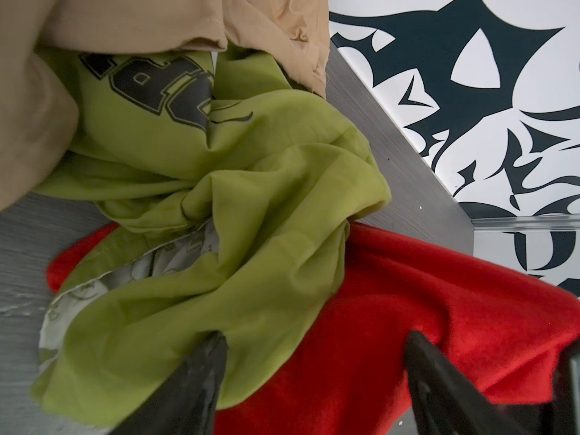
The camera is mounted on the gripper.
Give me the range from the camera to the point at column 345, row 94.
Answer: Approximately 38.6 cm
Please identify which of the point at column 456, row 285 and the point at column 500, row 377 is nearest the camera.
Answer: The point at column 500, row 377
For the point at column 181, row 90 and the point at column 535, row 389, whose distance to the camera is larger?
Answer: The point at column 181, row 90
Is the point at column 394, row 380 in front of the point at column 356, row 19, as seen from the camera? Write 1 for yes and 0 for no.
Answer: 1
